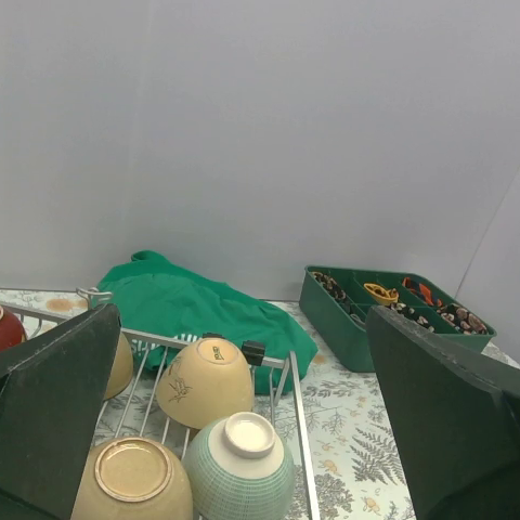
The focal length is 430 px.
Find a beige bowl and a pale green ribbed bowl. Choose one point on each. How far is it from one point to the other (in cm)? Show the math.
Beige bowl: at (205, 387), depth: about 44.8 cm
Pale green ribbed bowl: at (224, 495), depth: about 35.9 cm
Gap across the image: about 7.1 cm
Depth gap = 44.8 - 35.9 = 8.9 cm
Total distance = sqrt(gap across the image^2 + depth gap^2) = sqrt(7.1^2 + 8.9^2) = 11.4 cm
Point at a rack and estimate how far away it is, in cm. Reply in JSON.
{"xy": [144, 341], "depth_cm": 54.6}
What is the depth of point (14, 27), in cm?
55.4
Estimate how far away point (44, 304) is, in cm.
66.3
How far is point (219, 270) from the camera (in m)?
0.819
